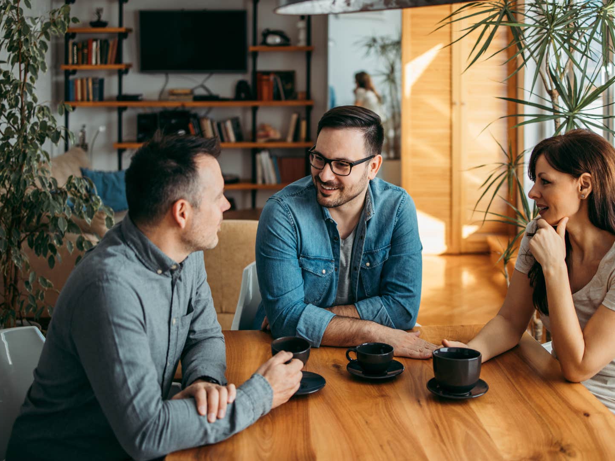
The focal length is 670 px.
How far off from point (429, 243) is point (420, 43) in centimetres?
178

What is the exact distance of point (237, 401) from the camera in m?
1.18

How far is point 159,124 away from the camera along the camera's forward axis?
267 inches

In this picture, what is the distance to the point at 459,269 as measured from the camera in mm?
5562

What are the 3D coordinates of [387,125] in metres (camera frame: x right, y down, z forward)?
(0.73, -0.96, 6.13)

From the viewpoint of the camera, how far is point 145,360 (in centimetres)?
119

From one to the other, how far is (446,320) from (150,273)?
3064 millimetres

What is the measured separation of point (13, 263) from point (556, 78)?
9.06 feet

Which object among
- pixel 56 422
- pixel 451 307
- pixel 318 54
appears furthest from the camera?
pixel 318 54

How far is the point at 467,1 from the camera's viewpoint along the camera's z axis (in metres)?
1.41

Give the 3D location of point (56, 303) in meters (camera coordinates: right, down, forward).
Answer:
(-0.47, 0.14, 1.29)

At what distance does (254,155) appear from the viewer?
704 centimetres

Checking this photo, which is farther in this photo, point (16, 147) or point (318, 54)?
point (318, 54)

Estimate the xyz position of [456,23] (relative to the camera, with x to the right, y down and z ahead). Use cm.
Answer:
(126, -175, 562)

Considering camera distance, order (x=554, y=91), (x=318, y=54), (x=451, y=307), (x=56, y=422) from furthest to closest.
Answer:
(x=318, y=54)
(x=451, y=307)
(x=554, y=91)
(x=56, y=422)

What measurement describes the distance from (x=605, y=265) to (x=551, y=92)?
4.04ft

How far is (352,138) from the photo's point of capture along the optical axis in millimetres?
1832

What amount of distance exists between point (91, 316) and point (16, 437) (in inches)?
15.9

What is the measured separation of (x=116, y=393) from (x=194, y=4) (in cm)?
626

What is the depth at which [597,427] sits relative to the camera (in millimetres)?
1142

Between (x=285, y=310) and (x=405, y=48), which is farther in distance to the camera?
(x=405, y=48)

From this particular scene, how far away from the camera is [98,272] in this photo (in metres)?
1.23
